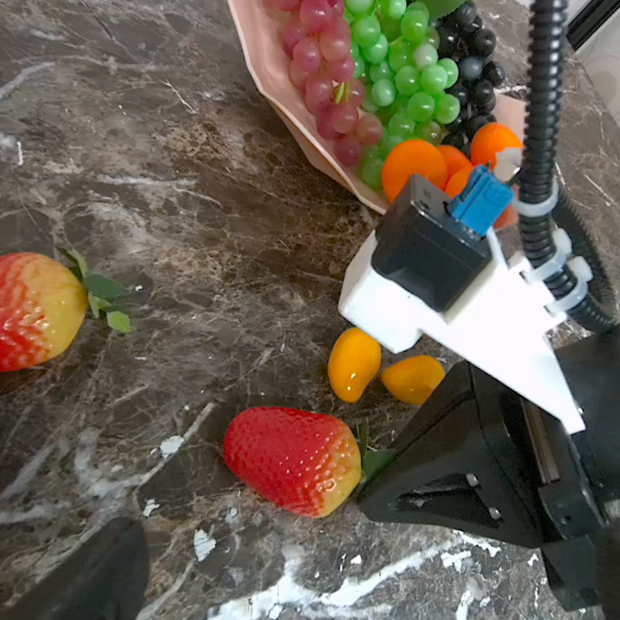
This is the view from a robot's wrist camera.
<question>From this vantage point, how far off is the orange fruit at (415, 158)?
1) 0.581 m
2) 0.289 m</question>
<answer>2</answer>
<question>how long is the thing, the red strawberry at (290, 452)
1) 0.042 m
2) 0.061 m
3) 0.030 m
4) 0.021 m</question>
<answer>2</answer>
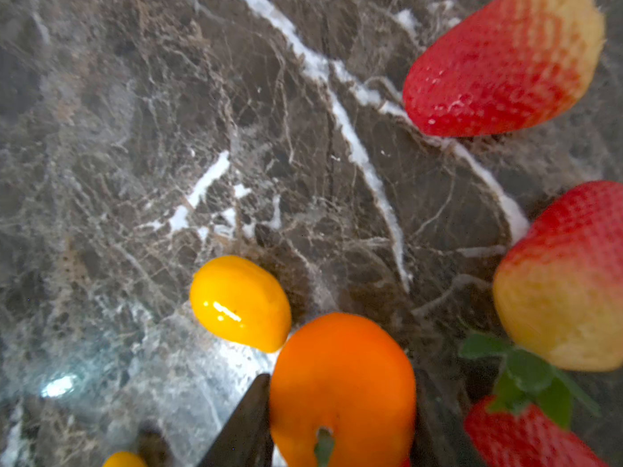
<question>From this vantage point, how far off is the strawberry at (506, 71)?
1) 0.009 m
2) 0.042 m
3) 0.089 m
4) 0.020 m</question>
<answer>3</answer>
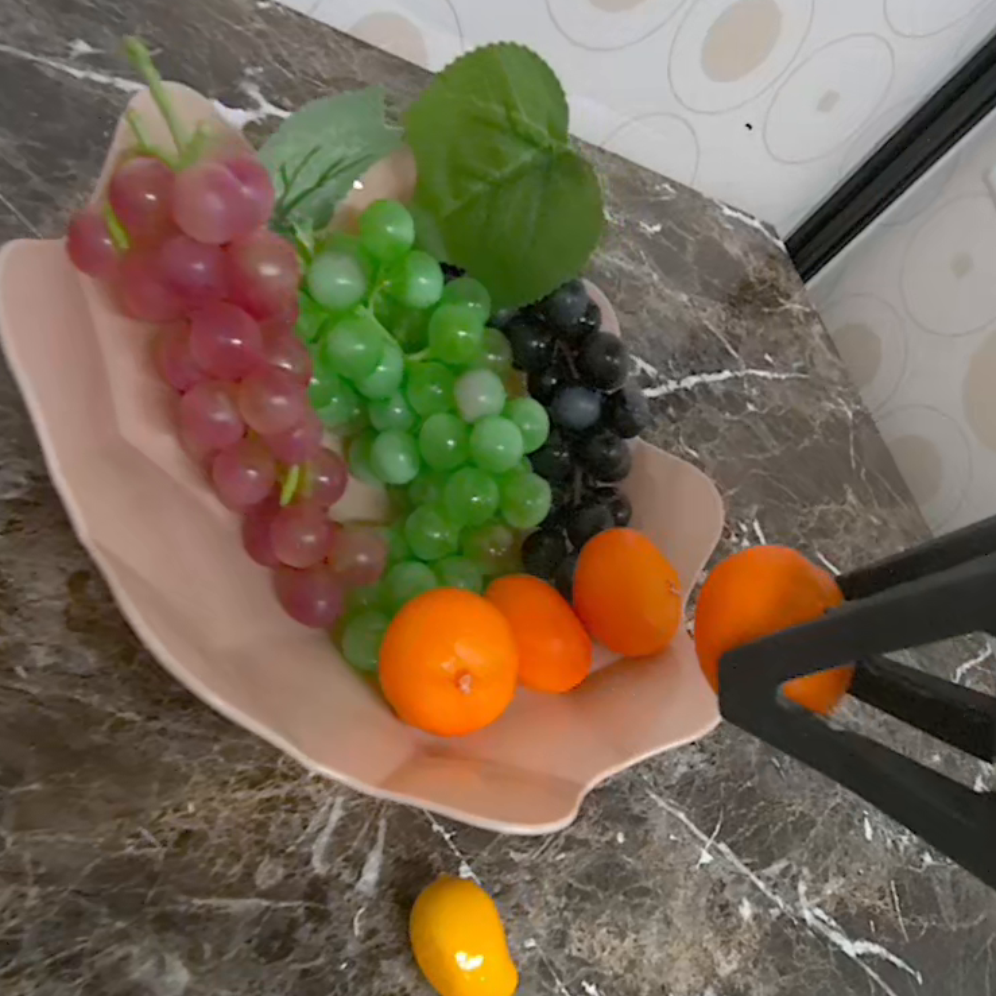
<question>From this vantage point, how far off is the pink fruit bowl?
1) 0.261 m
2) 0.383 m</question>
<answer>1</answer>
